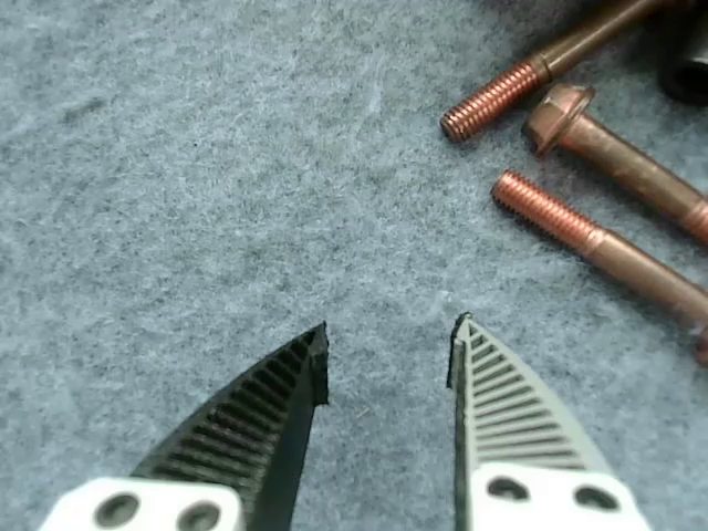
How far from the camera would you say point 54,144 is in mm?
158

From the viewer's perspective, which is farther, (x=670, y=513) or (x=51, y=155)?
(x=51, y=155)

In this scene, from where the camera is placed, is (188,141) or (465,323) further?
(188,141)

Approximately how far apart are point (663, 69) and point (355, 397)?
121 millimetres

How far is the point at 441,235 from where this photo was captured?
0.14m

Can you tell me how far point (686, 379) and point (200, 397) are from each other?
0.13m

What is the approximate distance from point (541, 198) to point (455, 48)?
0.169ft

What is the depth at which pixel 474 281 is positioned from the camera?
137 millimetres

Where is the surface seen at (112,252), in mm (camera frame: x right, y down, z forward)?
(-73, -4, 152)

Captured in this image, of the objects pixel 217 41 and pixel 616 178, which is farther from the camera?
pixel 217 41

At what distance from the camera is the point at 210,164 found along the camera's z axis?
0.15 meters

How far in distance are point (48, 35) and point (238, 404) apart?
0.14 m

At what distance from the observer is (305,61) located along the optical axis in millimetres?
150

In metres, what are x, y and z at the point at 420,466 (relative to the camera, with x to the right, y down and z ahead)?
(0.018, 0.054, 0.134)

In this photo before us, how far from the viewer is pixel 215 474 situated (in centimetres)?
8.3

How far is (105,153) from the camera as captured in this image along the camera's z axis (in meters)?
0.16

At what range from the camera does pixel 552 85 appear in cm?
13.9

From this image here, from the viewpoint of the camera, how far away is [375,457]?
0.447 ft

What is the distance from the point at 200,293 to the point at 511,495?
0.336 feet

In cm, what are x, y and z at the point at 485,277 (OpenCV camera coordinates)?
(3.6, 0.3, 13.7)

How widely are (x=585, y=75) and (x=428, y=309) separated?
3.08 inches
